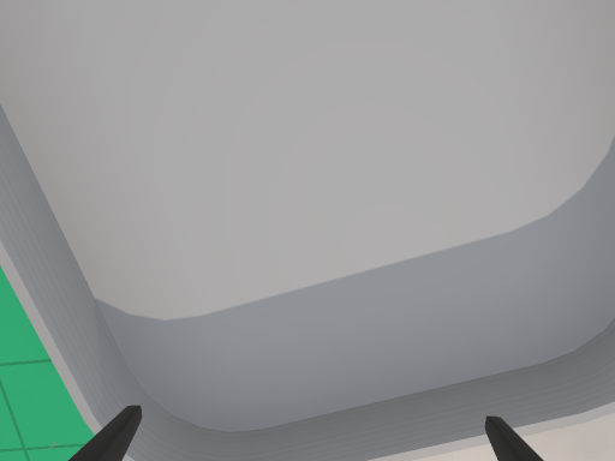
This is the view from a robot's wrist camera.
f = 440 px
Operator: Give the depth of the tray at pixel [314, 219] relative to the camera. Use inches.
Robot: 5.8 inches.
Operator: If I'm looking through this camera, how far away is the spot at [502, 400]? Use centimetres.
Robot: Around 15.0 centimetres.
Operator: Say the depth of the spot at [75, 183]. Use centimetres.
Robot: The depth is 14.7 centimetres.
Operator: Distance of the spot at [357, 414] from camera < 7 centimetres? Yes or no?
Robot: No
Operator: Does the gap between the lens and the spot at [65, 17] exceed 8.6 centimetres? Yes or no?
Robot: Yes
